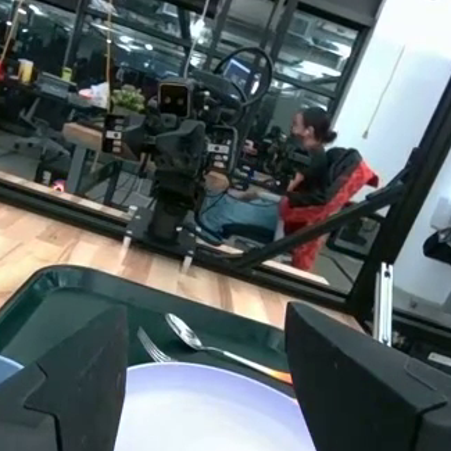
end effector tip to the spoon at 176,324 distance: 41.3 cm
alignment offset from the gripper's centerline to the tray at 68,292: Left 12.4 cm; down 17.6 cm
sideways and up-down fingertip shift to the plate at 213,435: Right 2.9 cm; down 21.5 cm
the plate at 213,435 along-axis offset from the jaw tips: 19.6 cm
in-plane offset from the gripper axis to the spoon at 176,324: Right 0.3 cm; down 20.5 cm
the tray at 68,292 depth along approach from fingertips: 38.3 cm
